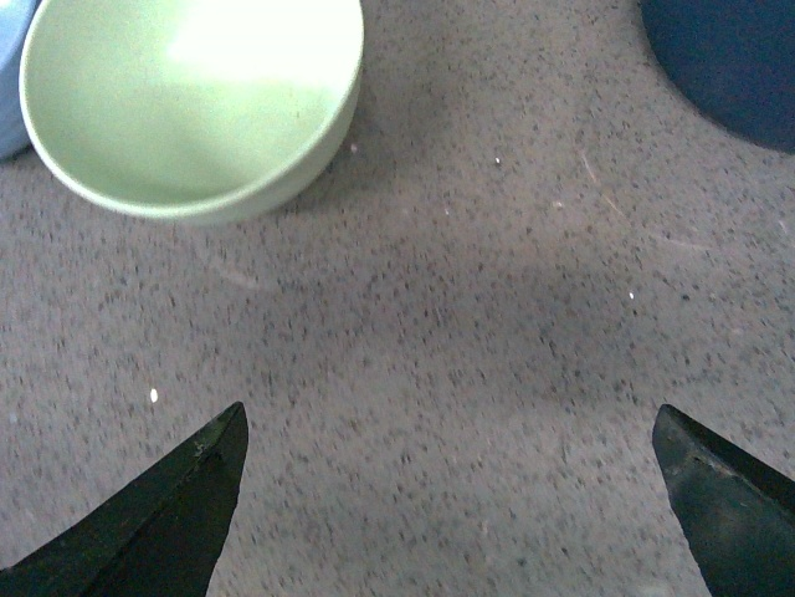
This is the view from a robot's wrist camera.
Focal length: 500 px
If the green bowl at (x=191, y=111) were slid straight up to the top edge of the photo, would it still be in the right half?
No.
Of the right or left border of the picture, which does the green bowl at (x=191, y=111) sit away from?
Right.
